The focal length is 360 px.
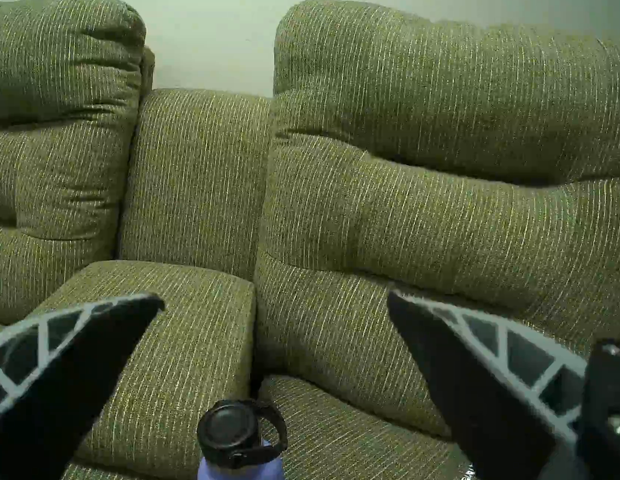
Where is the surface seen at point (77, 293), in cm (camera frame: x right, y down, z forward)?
(-34.4, 8.5, 49.8)

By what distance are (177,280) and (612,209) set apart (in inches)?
25.65

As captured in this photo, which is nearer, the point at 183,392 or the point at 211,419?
the point at 211,419

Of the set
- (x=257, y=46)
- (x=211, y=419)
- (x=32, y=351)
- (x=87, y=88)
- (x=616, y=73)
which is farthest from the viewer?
(x=257, y=46)

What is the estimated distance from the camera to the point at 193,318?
498 mm

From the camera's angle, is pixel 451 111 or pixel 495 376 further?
pixel 451 111

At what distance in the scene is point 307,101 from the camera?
23.31 inches

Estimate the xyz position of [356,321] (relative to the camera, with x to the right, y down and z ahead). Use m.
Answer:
(0.076, 0.132, 0.598)

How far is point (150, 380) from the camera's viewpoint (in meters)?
0.39

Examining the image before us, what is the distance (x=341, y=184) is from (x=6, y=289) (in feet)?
2.09

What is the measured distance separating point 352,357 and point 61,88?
68.5 cm

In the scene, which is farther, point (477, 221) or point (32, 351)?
point (477, 221)

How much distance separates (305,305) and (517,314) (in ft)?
1.06

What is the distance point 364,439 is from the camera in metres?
0.54

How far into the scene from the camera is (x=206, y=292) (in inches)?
22.19

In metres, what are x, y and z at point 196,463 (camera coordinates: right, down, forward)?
(-0.113, 0.234, 0.358)

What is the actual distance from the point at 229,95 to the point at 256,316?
1.564 ft

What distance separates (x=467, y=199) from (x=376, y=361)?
283 mm

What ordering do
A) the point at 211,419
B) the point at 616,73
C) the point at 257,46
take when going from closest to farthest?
the point at 211,419
the point at 616,73
the point at 257,46

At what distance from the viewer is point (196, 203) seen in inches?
27.69

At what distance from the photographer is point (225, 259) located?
0.73m

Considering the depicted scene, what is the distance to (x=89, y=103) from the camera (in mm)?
583

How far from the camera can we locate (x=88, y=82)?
1.875 feet
